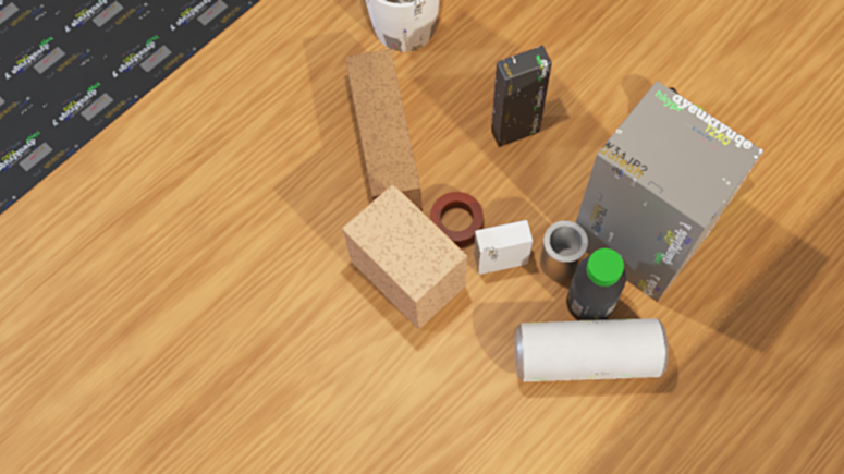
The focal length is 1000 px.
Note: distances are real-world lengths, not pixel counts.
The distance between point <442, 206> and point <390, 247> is 0.107 meters.
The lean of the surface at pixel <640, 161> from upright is 90 degrees.
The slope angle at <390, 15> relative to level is 88 degrees.
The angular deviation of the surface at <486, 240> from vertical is 90 degrees.
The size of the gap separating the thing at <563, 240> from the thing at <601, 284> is 0.007 meters.
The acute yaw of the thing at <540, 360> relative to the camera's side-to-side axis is 2 degrees.
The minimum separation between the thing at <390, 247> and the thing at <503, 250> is 0.018 meters.
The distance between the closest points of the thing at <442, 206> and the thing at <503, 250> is 0.011 meters.
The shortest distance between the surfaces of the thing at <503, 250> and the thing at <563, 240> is 0.012 meters.
